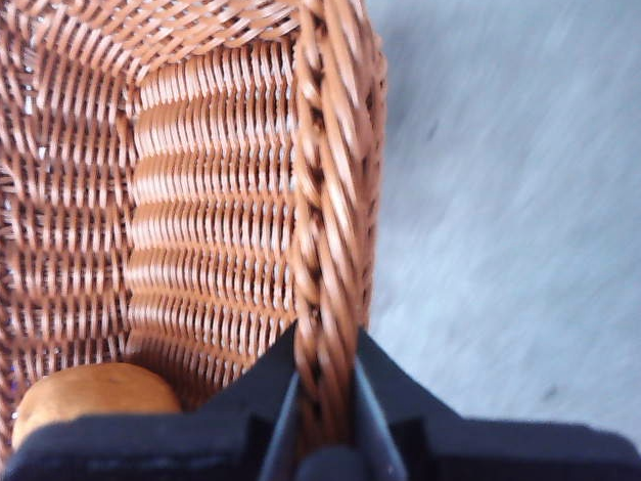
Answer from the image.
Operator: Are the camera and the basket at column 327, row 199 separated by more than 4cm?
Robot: Yes.
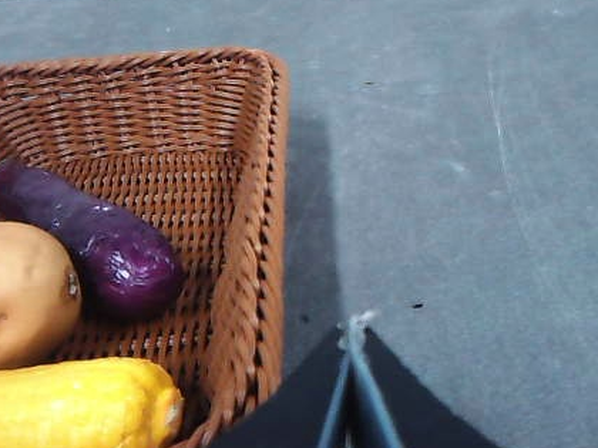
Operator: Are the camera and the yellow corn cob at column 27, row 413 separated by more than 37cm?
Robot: No.
